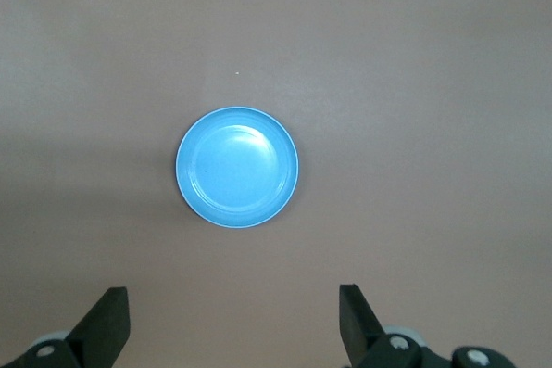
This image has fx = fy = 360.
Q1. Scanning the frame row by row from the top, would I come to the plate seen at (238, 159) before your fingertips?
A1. yes

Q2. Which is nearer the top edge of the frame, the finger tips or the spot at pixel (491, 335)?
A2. the finger tips

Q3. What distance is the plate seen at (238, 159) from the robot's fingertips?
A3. 434 millimetres

